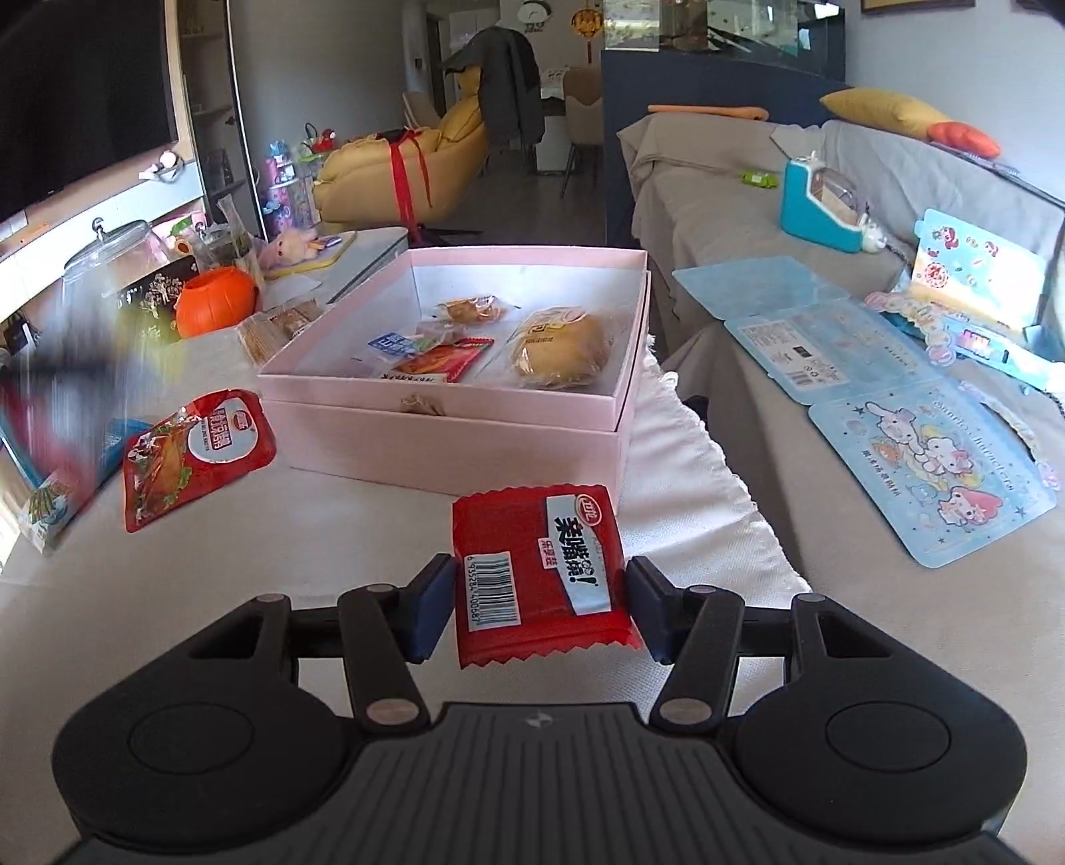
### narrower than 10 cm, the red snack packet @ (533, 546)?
Yes.

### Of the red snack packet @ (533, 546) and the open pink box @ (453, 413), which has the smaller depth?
The red snack packet.

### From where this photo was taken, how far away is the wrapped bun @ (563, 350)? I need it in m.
0.302 m.

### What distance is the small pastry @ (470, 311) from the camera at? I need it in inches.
14.9 in.

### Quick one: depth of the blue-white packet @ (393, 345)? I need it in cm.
32.9 cm.

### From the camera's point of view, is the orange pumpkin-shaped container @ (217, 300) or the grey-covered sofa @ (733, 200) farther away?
The grey-covered sofa.

